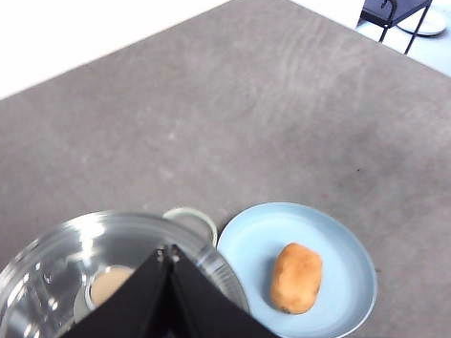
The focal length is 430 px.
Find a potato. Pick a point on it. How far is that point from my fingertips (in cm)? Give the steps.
Where the fingertips would meet: at (167, 258), depth ~ 13.3 cm
Potato: at (297, 271), depth ~ 51.5 cm
Ahead = object depth - fingertip depth = 51.5 - 13.3 = 38.2 cm
Right of the fingertips ~ 15.4 cm
Down from the fingertips ~ 9.2 cm
Total distance = sqrt(ahead**2 + right**2 + down**2) = sqrt(38.2**2 + 15.4**2 + 9.2**2) = 42.2 cm
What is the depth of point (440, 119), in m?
0.787
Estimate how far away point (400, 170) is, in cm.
70.2
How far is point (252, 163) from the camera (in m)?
0.710
